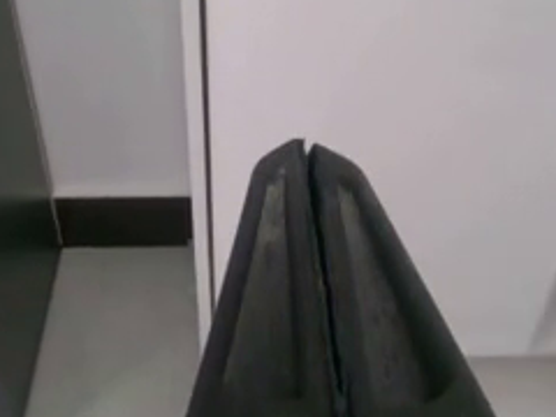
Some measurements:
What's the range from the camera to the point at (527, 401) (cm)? Approx. 68.7 cm
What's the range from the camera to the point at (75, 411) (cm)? Approx. 69.7 cm
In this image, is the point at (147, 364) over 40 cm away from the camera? Yes
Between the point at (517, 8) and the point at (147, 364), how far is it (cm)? Approx. 49.5 cm
